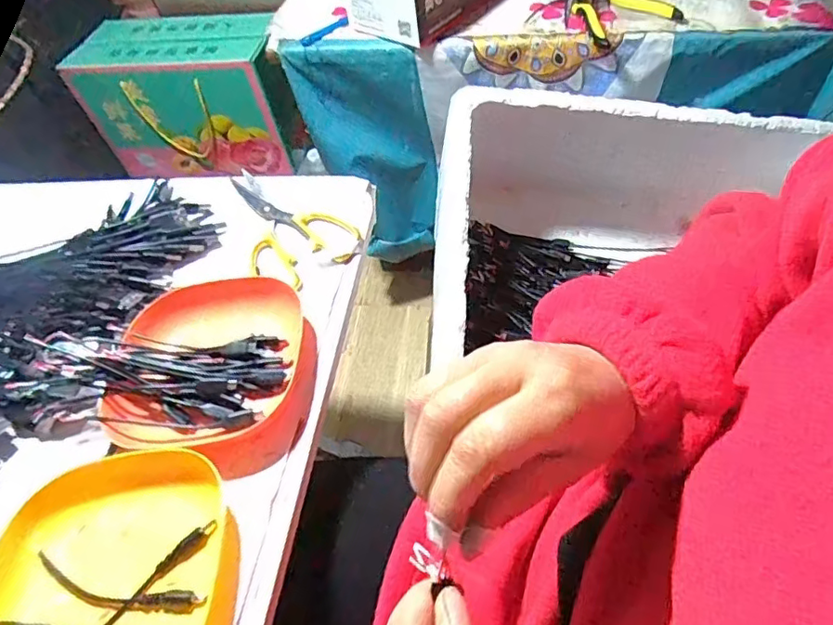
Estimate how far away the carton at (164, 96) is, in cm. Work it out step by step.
Opposite edges: (72, 96), (293, 96)
Actual size across the view: about 39.4 cm
Size in pixels = 293 - 72 = 221 px
Focal length: about 560 px
Depth = focal length * actual size / size in pixels = 560 * 39.4 / 221 = 99.8 cm
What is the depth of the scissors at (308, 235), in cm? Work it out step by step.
Opposite edges: (230, 179), (365, 243)
Actual size across the view: about 14.1 cm
Size in pixels = sqrt((365 - 230)^2 + (243 - 179)^2) = 149 px
Depth = focal length * actual size / size in pixels = 560 * 14.1 / 149 = 53.0 cm
